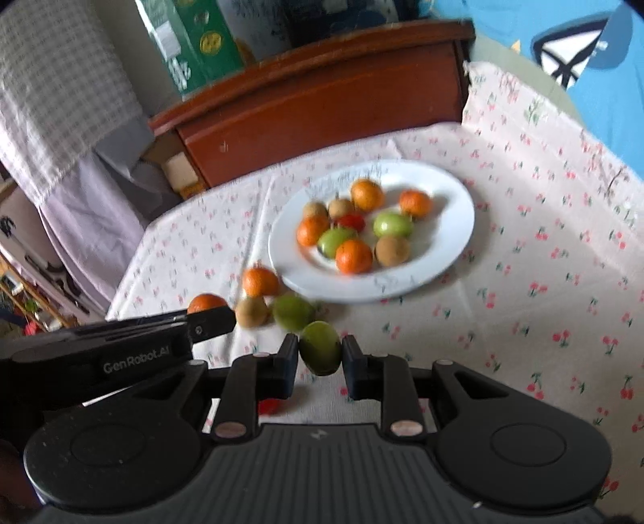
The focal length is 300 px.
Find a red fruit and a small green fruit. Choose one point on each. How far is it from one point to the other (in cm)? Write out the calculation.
Red fruit: pixel (352, 221), depth ≈ 27.5 cm
Small green fruit: pixel (292, 312), depth ≈ 22.1 cm
Gap across the image ≈ 9.3 cm
Depth gap = 27.5 - 22.1 = 5.4 cm
Distance = √(gap across the image² + depth gap²) = √(9.3² + 5.4²) = 10.8 cm
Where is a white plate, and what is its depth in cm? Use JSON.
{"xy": [439, 237], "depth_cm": 24.2}
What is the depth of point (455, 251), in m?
0.22
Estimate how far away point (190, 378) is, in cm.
7.7
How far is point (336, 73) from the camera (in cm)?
33.6
